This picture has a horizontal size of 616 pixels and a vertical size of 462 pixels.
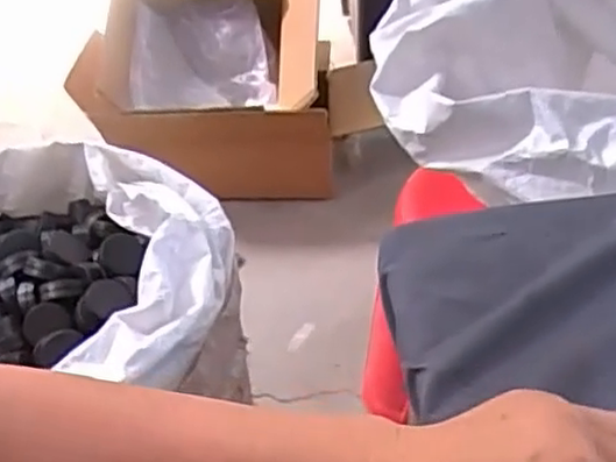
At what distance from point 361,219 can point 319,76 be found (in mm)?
294

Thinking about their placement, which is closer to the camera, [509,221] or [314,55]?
[509,221]

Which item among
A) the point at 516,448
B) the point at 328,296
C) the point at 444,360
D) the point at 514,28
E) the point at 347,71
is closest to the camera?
the point at 516,448

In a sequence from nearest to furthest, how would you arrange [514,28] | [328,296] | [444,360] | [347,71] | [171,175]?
[444,360] → [171,175] → [514,28] → [328,296] → [347,71]

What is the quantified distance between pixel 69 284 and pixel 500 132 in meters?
0.363

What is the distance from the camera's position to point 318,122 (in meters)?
1.194

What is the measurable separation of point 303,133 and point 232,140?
0.352 ft

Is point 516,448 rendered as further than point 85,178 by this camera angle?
No

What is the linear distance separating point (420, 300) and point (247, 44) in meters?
0.965

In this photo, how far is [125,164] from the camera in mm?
671

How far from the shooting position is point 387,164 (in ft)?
4.870

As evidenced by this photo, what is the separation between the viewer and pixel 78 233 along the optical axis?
63.9cm

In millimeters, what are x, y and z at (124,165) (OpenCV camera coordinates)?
(-156, -55, 671)

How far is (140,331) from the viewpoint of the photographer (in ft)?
1.704

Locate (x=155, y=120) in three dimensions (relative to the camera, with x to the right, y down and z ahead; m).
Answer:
(-0.228, -0.164, 1.188)

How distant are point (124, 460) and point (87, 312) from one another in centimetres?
24.8

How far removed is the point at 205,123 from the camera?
118.9 cm

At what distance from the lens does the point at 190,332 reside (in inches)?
20.76

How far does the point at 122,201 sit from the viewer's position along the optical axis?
619 mm

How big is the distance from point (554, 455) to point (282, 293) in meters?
0.877

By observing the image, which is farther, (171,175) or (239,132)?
(239,132)

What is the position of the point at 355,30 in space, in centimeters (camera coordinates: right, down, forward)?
(11.0, -46.1, 185.4)

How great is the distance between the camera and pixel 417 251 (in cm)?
51.7
